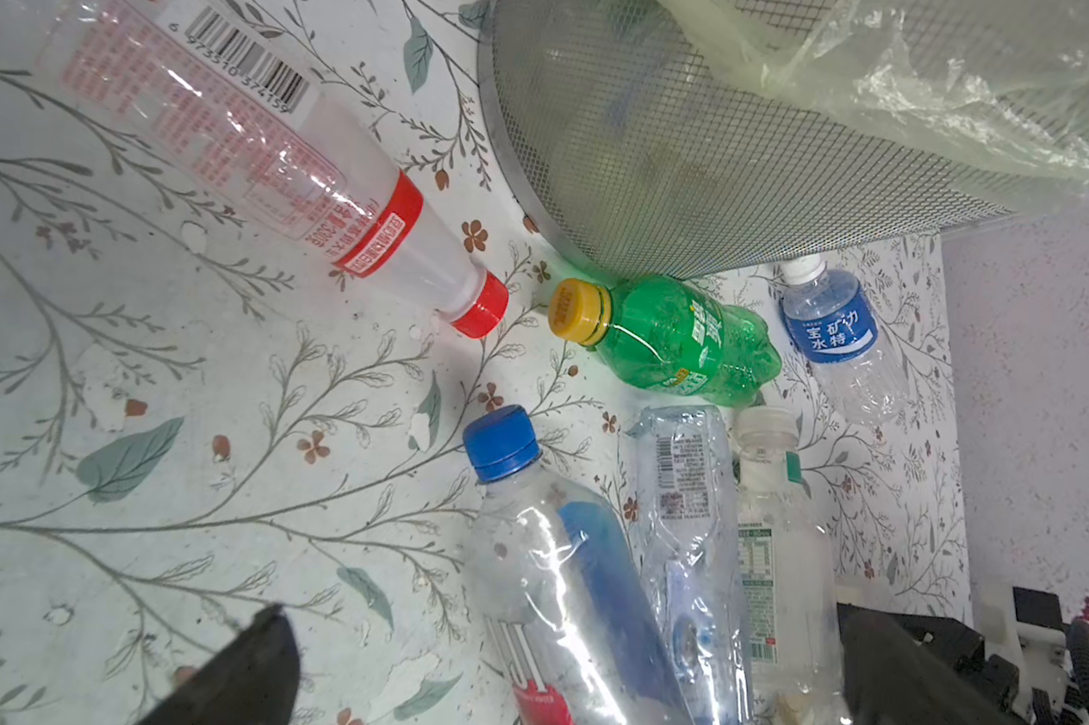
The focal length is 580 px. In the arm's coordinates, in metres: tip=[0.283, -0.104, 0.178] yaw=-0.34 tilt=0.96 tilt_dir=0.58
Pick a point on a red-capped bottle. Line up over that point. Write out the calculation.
Red-capped bottle: at (185, 73)
Where the gripper would land: (292, 544)
Offset right in the image ≈ -0.060 m
Offset up in the image ≈ 0.134 m
Image right, in the arm's axes = (cos(yaw), sin(yaw)) = (cos(-0.34), sin(-0.34)) = (0.943, -0.333)
Image up, in the arm's axes = (-sin(yaw), cos(yaw)) = (0.333, 0.943)
Move = offset right × image right + offset up × image up = -0.060 × (0.943, -0.333) + 0.134 × (0.333, 0.943) = (-0.012, 0.146) m
New position = tip + move = (0.283, -0.104) + (-0.012, 0.146) = (0.271, 0.042) m
Length of the move = √((-0.012)² + 0.146²) = 0.146 m
Lined up before the move (within 0.02 m)? 0.146 ≥ 0.02, so no
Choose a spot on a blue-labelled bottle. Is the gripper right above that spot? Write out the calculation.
Blue-labelled bottle: at (830, 332)
Where the gripper would land: (292, 544)
Offset right in the image ≈ 0.366 m
Offset up in the image ≈ 0.123 m
Image right, in the arm's axes = (cos(yaw), sin(yaw)) = (cos(-0.34), sin(-0.34)) = (0.943, -0.333)
Image up, in the arm's axes = (-sin(yaw), cos(yaw)) = (0.333, 0.943)
Move = offset right × image right + offset up × image up = 0.366 × (0.943, -0.333) + 0.123 × (0.333, 0.943) = (0.386, -0.006) m
New position = tip + move = (0.283, -0.104) + (0.386, -0.006) = (0.669, -0.110) m
Length of the move = √(0.386² + (-0.006)²) = 0.386 m
Lined up (within 0.02 m)? 0.386 ≥ 0.02, so no
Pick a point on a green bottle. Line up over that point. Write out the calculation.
Green bottle: at (687, 339)
Where the gripper would land: (292, 544)
Offset right in the image ≈ 0.173 m
Offset up in the image ≈ 0.090 m
Image right, in the arm's axes = (cos(yaw), sin(yaw)) = (cos(-0.34), sin(-0.34)) = (0.943, -0.333)
Image up, in the arm's axes = (-sin(yaw), cos(yaw)) = (0.333, 0.943)
Move = offset right × image right + offset up × image up = 0.173 × (0.943, -0.333) + 0.090 × (0.333, 0.943) = (0.193, 0.027) m
New position = tip + move = (0.283, -0.104) + (0.193, 0.027) = (0.476, -0.077) m
Length of the move = √(0.193² + 0.027²) = 0.195 m
Lined up before the move (within 0.02 m)? 0.195 ≥ 0.02, so no
